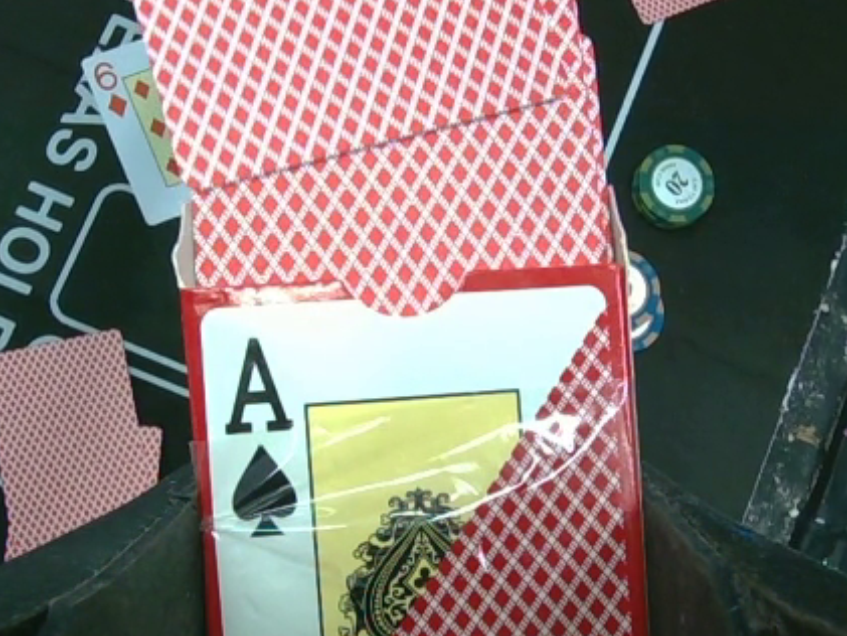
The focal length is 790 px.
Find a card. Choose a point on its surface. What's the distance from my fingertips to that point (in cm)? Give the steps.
Where the fingertips would meet: pixel (429, 467), depth ≈ 14.9 cm
Card: pixel (117, 73), depth ≈ 37.6 cm
Forward = object depth - fingertip depth = 37.6 - 14.9 = 22.7 cm
Right of the fingertips ≈ -15.3 cm
Down from the fingertips ≈ -16.1 cm
Distance = sqrt(forward^2 + right^2 + down^2) = sqrt(22.7^2 + (-15.3)^2 + (-16.1)^2) = 31.8 cm
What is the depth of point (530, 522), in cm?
11.3
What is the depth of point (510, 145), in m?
0.120
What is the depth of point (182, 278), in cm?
11.3
